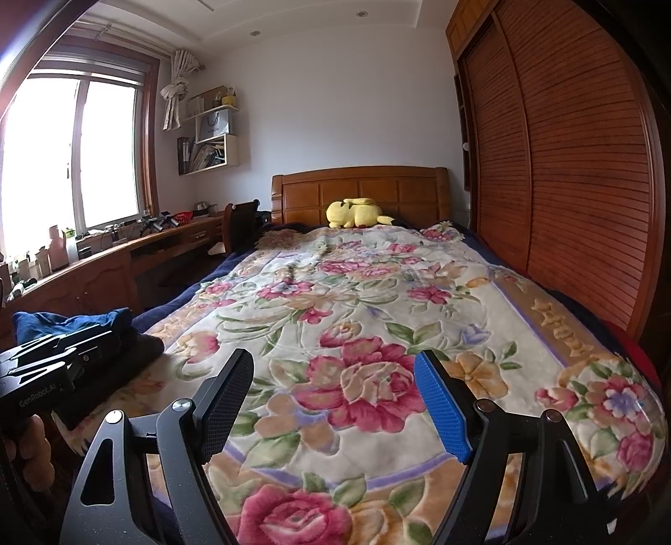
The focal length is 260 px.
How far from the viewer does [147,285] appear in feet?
4.14

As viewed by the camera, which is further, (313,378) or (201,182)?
(201,182)

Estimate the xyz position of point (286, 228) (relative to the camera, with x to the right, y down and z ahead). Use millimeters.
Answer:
(-350, -397, 1763)

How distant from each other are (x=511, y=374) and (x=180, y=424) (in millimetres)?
525

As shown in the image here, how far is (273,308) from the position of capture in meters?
0.77

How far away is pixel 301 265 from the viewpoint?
1.20 metres

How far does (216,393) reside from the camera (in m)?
0.08

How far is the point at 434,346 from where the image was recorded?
20.80 inches

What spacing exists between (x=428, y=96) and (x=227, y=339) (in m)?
2.14

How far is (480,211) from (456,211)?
1.526ft

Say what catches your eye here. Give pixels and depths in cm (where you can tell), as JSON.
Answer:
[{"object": "desk", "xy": [105, 260]}, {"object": "blanket", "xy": [377, 293], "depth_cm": 79.3}]

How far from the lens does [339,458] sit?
291mm

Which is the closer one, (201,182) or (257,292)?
(257,292)

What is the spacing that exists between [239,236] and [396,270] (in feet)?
3.21

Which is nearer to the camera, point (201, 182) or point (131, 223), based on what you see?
point (131, 223)

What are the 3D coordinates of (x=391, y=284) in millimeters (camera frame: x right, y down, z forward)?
(184, -1, 842)

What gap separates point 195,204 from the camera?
6.776 ft

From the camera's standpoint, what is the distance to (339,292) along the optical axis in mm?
855
